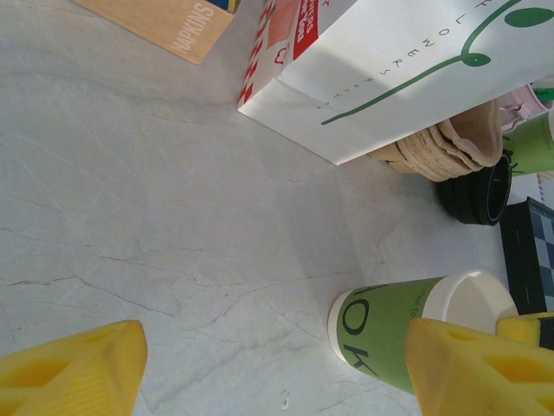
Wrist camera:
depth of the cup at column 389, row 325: 22cm
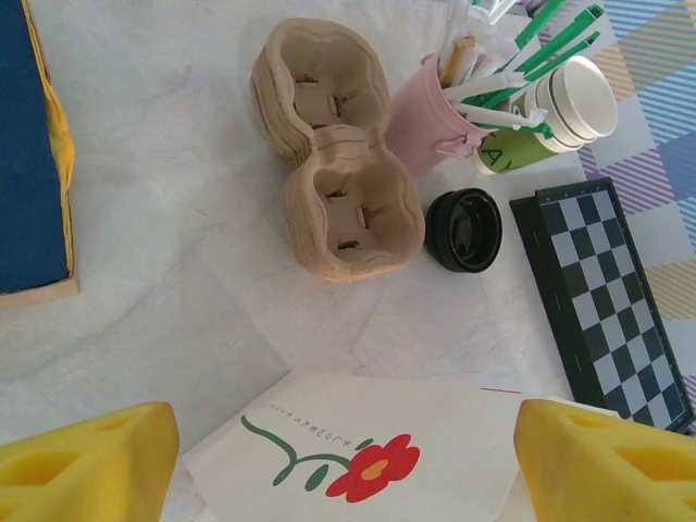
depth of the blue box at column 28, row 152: 28cm
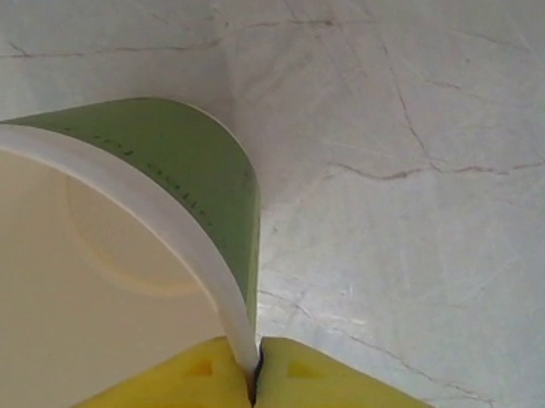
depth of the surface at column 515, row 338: 21cm
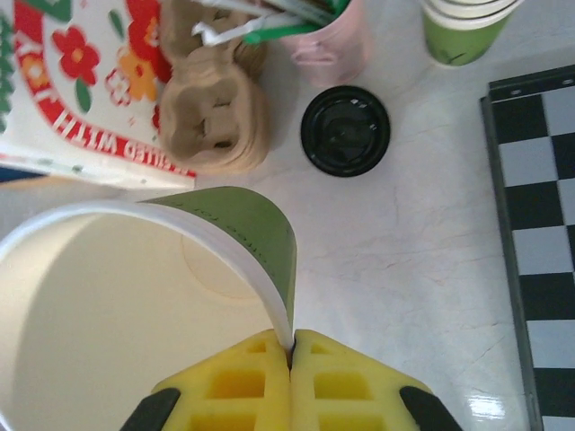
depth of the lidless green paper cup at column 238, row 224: 9cm
